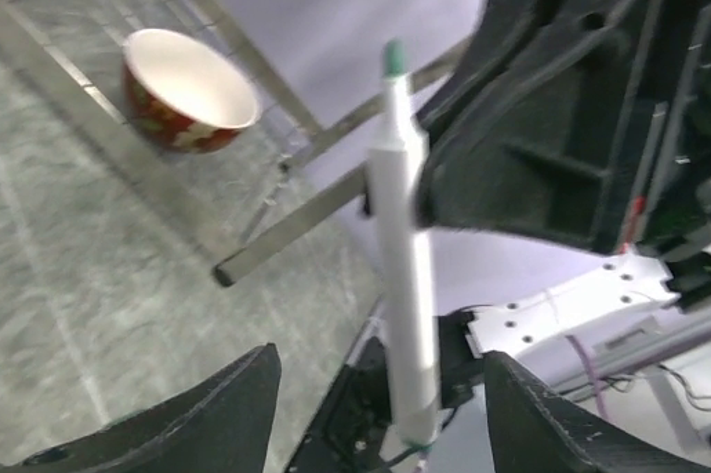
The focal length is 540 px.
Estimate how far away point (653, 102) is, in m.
0.16
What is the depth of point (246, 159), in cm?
63.6
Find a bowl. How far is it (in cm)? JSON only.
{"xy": [191, 98], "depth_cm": 47.6}
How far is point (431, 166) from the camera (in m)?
0.12
